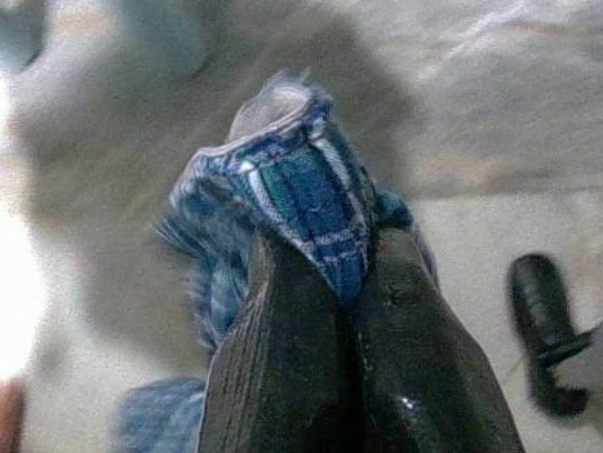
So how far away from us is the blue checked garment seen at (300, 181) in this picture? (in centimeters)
approx. 7.3 centimeters
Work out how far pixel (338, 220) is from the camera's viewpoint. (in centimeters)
approx. 7.3 centimeters
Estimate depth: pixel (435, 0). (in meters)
approx. 0.660 meters
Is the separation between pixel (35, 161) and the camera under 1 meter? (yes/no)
yes
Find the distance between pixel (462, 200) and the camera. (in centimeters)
approx. 64.7 centimeters
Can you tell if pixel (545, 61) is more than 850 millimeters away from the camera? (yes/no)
no
